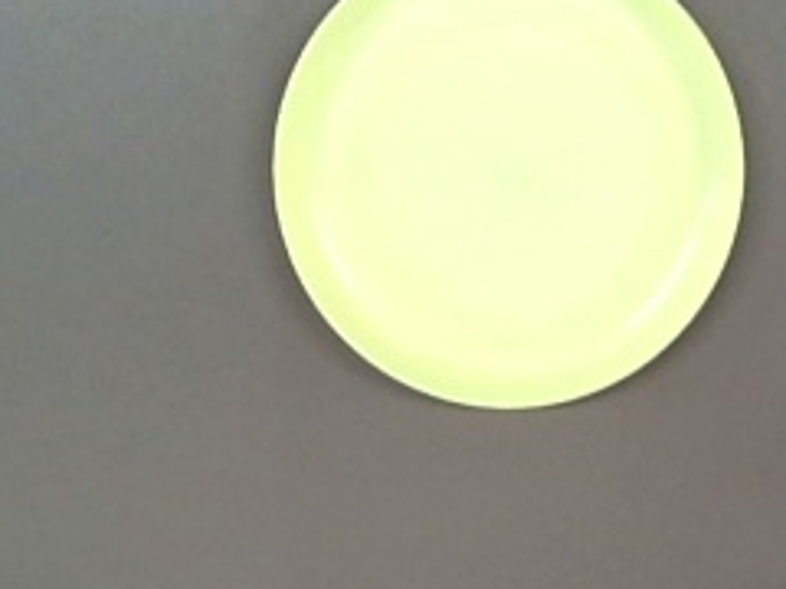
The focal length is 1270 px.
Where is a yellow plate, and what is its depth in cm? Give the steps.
Position in the image: (509, 171)
Edges: (273, 170), (745, 170)
Apparent size = 745 - 273 = 472 px
Real size: about 18.8 cm
Depth = focal length * real size / apparent size = 1270 * 18.8 / 472 = 50.6 cm
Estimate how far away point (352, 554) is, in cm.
55.6
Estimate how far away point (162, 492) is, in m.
0.550
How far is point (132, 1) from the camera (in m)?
0.501
